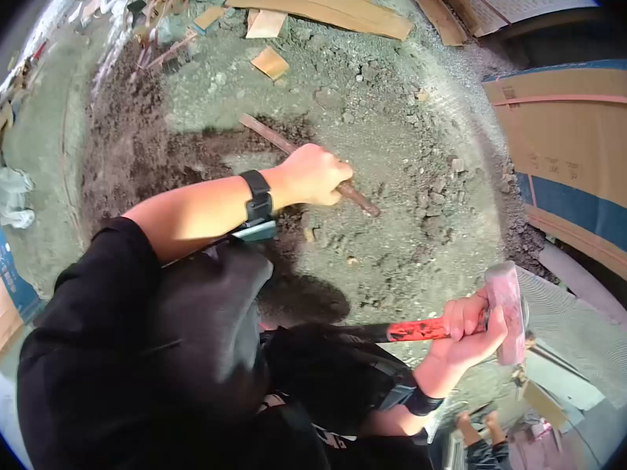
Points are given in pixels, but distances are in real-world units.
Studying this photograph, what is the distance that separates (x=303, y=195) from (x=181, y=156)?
31.9 cm

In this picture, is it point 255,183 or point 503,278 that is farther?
point 255,183

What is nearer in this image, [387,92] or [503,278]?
[503,278]

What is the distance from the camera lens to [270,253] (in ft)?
1.81

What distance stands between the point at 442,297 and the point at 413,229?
26.2 cm

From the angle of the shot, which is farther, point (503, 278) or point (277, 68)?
point (277, 68)

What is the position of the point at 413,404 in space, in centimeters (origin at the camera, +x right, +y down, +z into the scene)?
(13.2, 22.2, 23.6)

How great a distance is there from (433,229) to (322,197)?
0.34 meters

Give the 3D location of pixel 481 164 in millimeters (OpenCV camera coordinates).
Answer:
(413, -176, 469)

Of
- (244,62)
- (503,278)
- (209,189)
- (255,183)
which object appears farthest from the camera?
(244,62)

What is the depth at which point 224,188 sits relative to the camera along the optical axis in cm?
24.8

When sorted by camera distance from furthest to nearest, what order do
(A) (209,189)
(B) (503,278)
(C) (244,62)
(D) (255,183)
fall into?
1. (C) (244,62)
2. (D) (255,183)
3. (A) (209,189)
4. (B) (503,278)

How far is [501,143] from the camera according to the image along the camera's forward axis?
1.420 ft

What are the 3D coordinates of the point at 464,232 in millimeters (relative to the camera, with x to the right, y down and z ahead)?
(390, -7, 536)

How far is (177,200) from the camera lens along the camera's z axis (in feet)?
0.69

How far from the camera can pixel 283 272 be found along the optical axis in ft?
1.93

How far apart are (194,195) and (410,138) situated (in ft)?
1.43

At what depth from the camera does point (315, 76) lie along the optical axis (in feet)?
1.36

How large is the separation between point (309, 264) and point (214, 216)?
0.35 metres

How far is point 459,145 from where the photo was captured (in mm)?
456

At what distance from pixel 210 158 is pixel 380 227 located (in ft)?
1.33

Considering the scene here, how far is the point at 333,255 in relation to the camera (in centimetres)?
56.1

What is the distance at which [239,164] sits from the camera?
0.47 meters
